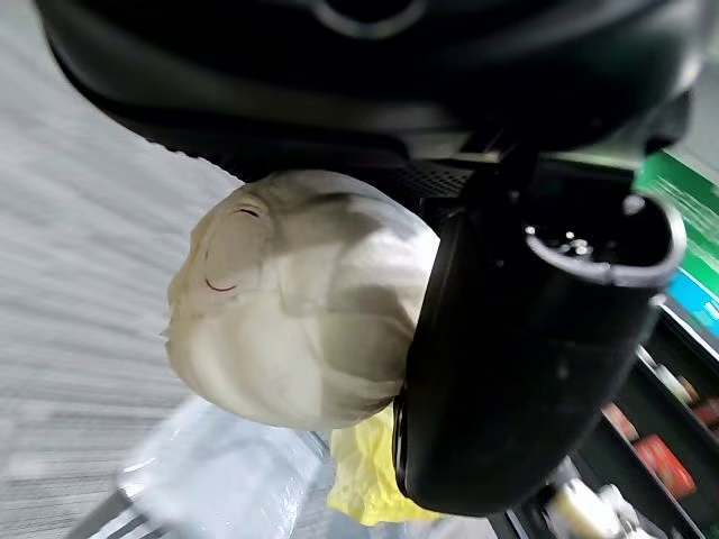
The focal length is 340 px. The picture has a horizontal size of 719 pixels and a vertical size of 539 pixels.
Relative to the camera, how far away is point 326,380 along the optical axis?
0.080 m

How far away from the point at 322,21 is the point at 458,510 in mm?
90

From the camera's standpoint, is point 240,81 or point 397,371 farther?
point 397,371

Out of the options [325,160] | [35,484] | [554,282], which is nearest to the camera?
[554,282]

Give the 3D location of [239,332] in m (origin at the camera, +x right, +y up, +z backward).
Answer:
(-0.032, -0.011, -0.081)

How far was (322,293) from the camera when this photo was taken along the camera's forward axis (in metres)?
0.077

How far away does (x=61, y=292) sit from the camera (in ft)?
2.920

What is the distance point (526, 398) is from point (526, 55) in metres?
0.047

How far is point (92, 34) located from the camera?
4.3cm

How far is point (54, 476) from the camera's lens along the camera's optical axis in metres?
0.652

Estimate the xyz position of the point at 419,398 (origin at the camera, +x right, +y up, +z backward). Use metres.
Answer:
(0.009, -0.023, -0.069)

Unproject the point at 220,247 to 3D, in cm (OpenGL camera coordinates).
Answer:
(-3.9, 0.9, -8.4)

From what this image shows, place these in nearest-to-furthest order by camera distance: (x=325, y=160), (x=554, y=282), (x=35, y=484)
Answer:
(x=554, y=282)
(x=325, y=160)
(x=35, y=484)

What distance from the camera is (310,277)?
0.255 ft

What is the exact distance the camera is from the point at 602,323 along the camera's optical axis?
4.5 cm

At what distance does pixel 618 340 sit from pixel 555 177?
2.5 cm

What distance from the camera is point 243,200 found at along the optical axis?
8.4cm

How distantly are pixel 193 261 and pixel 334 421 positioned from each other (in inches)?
2.18

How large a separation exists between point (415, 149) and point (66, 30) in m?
0.050

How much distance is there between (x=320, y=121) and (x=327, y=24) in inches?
0.57

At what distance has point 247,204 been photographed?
0.083 meters

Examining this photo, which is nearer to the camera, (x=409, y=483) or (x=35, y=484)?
(x=409, y=483)
